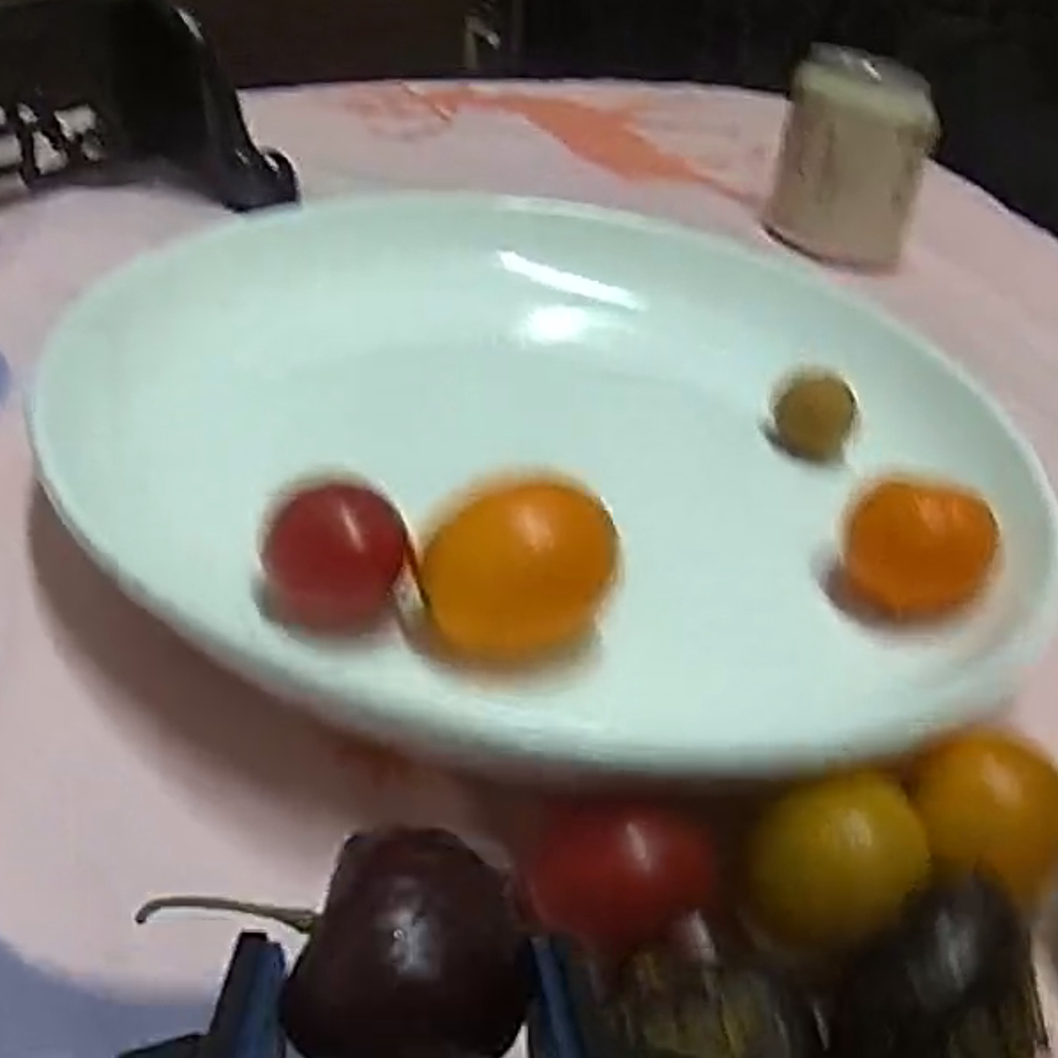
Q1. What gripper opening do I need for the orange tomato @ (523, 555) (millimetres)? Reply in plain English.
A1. The orange tomato @ (523, 555) measures 38 millimetres across.

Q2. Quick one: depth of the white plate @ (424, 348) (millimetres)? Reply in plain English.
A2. The distance between the lens and the white plate @ (424, 348) is 317 millimetres.

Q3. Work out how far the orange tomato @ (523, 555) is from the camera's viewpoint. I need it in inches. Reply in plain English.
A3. The camera is separated from the orange tomato @ (523, 555) by 7.9 inches.

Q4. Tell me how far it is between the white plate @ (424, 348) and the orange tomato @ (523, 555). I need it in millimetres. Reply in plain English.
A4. A straight line from the white plate @ (424, 348) to the orange tomato @ (523, 555) would be 139 millimetres long.

